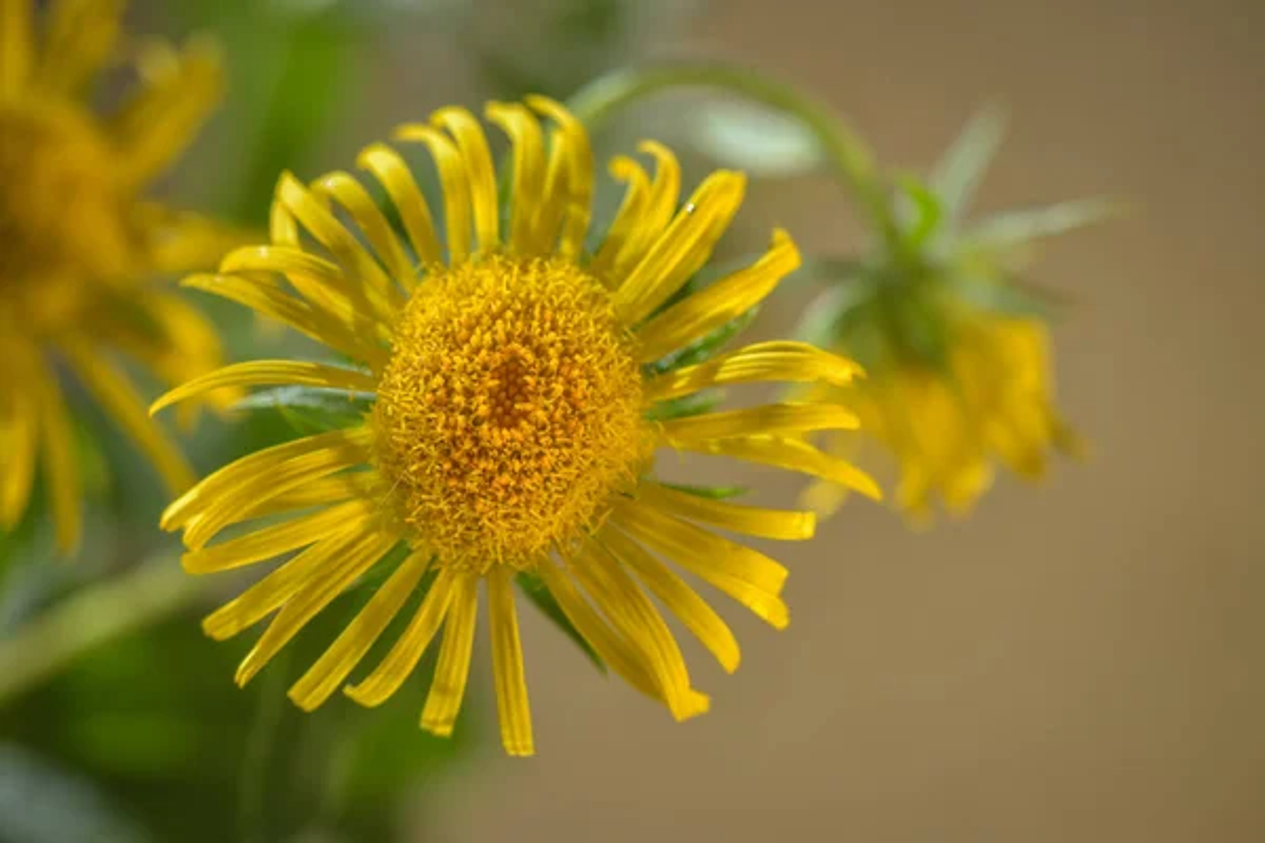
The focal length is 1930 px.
Width across the yellow flower near (502, 414), please. (in centimeters) Answer in JSON.
Answer:
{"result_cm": 3.5}
How much jaw opening does the pollen-covered disc florets near (509, 412) require, in centimeters? Answer in JSON.
Answer:
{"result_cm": 1.6}
Range to the pollen-covered disc florets near (509, 412), in centimeters? Answer in JSON.
Answer:
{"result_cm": 9.9}
Camera distance of the yellow flower near (502, 414), in centimeters? Answer in JSON.
Answer:
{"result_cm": 9.9}
I need the actual distance from the green leaf near (1040, 222) to the pollen-covered disc florets near (509, 412), not the on-screen one. (in centimeters) Answer in JSON.
Answer:
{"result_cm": 4.4}
how far the yellow petal near (268, 380) from the yellow flower near (502, 414)
(in centimeters) Answer in JSON.
Answer:
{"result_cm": 1.2}
Work out whether the yellow petal near (268, 380) or the green leaf near (1040, 222) is the more distant one. Answer in JSON.
Answer:
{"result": "green leaf"}
